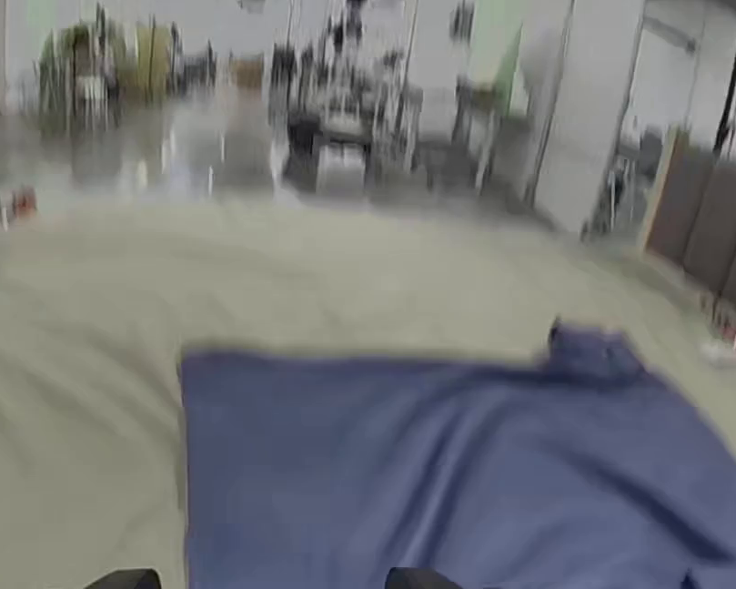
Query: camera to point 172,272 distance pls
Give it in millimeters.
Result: roughly 692 mm
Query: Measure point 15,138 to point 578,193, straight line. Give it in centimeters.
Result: roughly 476.7 cm
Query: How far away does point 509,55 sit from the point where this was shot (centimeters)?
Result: roughly 372.5 cm
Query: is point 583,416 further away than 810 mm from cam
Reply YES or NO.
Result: NO
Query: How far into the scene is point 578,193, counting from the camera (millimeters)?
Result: roughly 3109 mm
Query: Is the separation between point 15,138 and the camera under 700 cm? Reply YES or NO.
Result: YES
